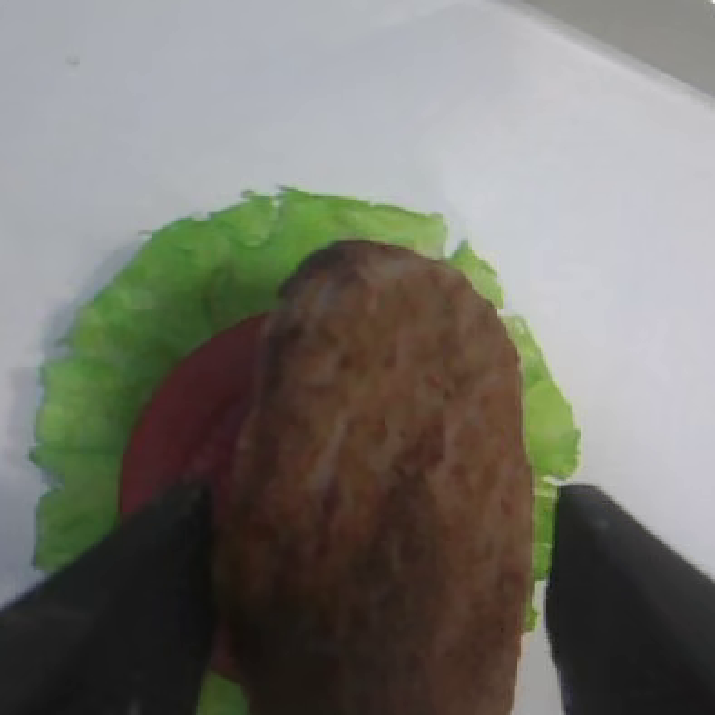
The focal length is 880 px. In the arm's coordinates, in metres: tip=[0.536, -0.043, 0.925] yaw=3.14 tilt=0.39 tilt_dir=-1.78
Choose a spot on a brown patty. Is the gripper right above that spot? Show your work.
Brown patty: pixel (381, 505)
Spot straight below the gripper: (386, 550)
Offset right in the picture ≈ -0.001 m
Offset up in the picture ≈ 0.008 m
Picture right, in the arm's axes = (cos(yaw), sin(yaw)) = (cos(3.14), sin(3.14)) = (-1.000, 0.002)
Picture up, in the arm's axes = (-sin(yaw), cos(yaw)) = (-0.002, -1.000)
Move = offset right · picture right + offset up · picture up = -0.001 · (-1.000, 0.002) + 0.008 · (-0.002, -1.000) = (0.001, -0.008) m
Target = tip + move = (0.536, -0.043) + (0.001, -0.008) = (0.537, -0.051) m
Distance to move = √(0.001² + (-0.008)²) = 0.008 m
Lined up (within 0.02 m)? 0.008 < 0.02, so yes
